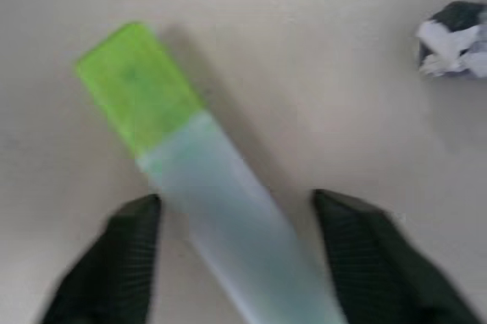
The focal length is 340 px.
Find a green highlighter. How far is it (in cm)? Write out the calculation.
Location: (248, 244)
Opposite edges: (190, 228), (257, 181)
Span in pixels = sqrt((257 - 190)^2 + (228 - 181)^2) = 82 px
Actual span ≈ 2.3 cm
Distance = focal length * actual span / span in pixels = 340 * 2.3 / 82 = 9.5 cm
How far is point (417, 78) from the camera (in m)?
0.10
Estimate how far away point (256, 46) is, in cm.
10.5
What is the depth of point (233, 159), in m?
0.09
